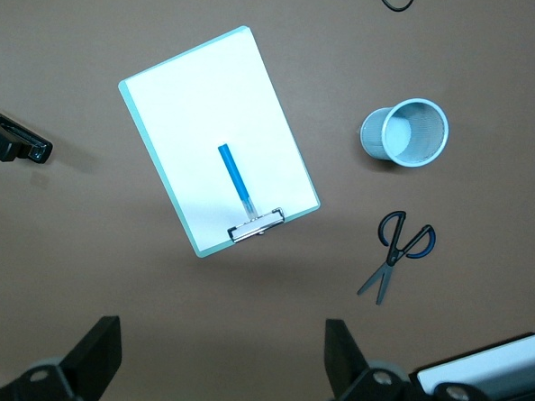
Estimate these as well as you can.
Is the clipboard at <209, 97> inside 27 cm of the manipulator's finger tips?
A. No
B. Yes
A
